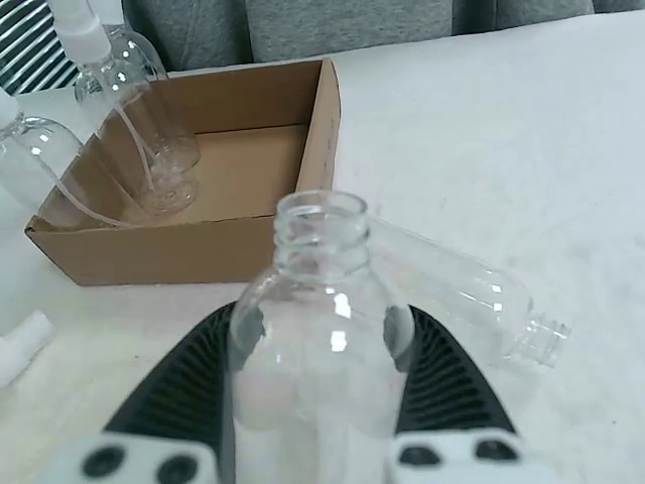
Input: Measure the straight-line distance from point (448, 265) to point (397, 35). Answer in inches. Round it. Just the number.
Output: 11
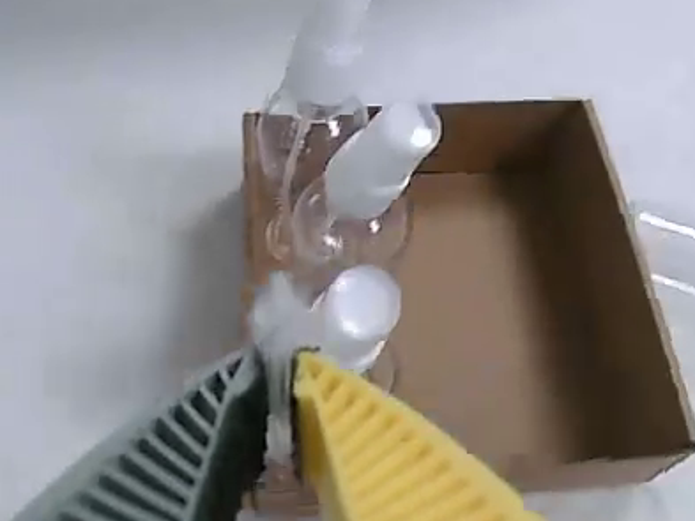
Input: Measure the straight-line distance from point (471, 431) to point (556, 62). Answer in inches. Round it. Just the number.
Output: 8
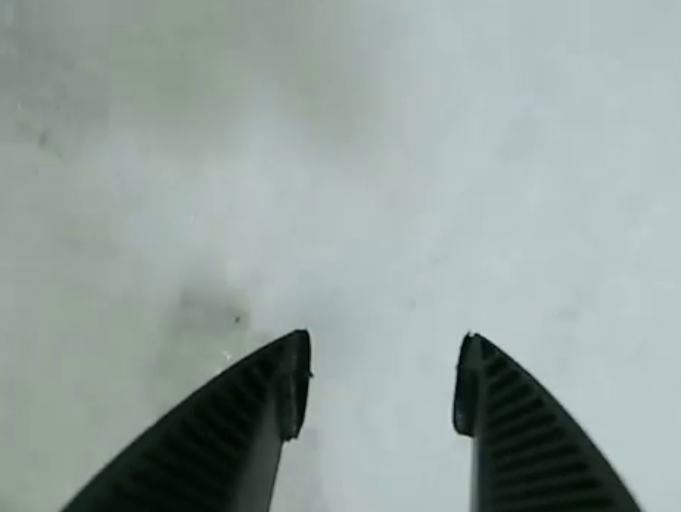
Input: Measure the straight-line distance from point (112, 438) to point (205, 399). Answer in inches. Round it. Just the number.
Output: 5
